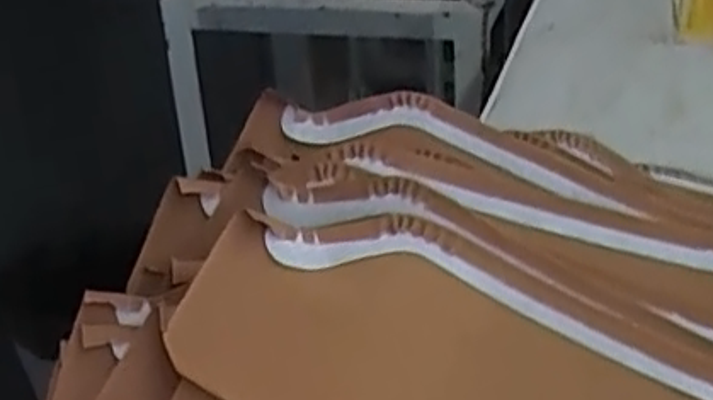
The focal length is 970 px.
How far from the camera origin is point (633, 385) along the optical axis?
353mm

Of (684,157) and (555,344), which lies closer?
(555,344)

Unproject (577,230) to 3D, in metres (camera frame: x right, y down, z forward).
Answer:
(0.091, 0.013, 0.399)

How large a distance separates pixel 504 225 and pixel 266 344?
11.1cm

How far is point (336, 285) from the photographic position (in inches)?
14.55

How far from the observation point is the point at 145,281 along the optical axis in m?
0.395

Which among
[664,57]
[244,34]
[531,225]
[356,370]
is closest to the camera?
[356,370]

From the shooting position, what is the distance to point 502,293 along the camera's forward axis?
37.3 cm

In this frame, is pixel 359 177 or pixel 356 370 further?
pixel 359 177

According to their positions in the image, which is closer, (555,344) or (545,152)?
(555,344)

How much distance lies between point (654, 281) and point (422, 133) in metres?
0.122

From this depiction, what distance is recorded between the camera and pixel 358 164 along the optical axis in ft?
1.320

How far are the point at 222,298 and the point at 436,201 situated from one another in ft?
0.324

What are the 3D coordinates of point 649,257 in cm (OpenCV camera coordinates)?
(11.6, 2.3, 38.4)

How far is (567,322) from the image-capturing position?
14.58 inches

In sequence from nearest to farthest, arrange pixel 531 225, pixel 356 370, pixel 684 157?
pixel 356 370, pixel 531 225, pixel 684 157

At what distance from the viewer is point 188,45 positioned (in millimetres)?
1454

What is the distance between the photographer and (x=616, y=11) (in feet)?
2.725

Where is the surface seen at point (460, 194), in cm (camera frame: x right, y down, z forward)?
(4.3, -0.2, 40.1)

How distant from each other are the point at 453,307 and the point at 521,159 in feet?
0.343

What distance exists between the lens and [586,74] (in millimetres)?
710

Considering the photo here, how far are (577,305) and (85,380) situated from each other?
194mm

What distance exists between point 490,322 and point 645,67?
422 mm
